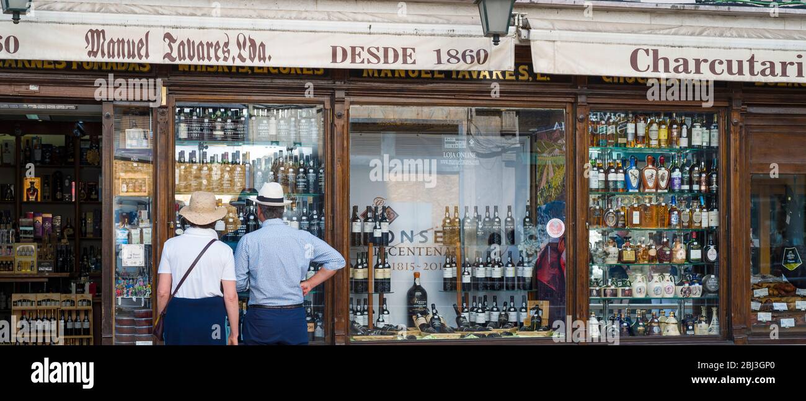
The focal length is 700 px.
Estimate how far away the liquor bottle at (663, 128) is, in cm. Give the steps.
Edge pixels: (662, 113), (662, 147)
True size ≈ 34.1 cm
Size in the image = 147 − 113 = 34 px
Distance = focal length × true size ÷ size in the image = 700 × 34.1 ÷ 34 = 702.1 cm
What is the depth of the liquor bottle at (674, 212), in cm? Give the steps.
Edge pixels: (673, 195), (674, 228)
True size ≈ 33.1 cm
Size in the image = √((674 − 673)² + (228 − 195)²) = 33 px
Distance = focal length × true size ÷ size in the image = 700 × 33.1 ÷ 33 = 702.1 cm
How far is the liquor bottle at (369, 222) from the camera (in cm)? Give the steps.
Edge pixels: (368, 205), (366, 244)
True size ≈ 37.3 cm
Size in the image = √((368 − 366)² + (244 − 205)²) = 39 px
Distance = focal length × true size ÷ size in the image = 700 × 37.3 ÷ 39 = 669.5 cm
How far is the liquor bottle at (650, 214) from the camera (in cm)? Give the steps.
Edge pixels: (650, 196), (650, 228)
True size ≈ 32.5 cm
Size in the image = 228 − 196 = 32 px
Distance = focal length × true size ÷ size in the image = 700 × 32.5 ÷ 32 = 710.9 cm
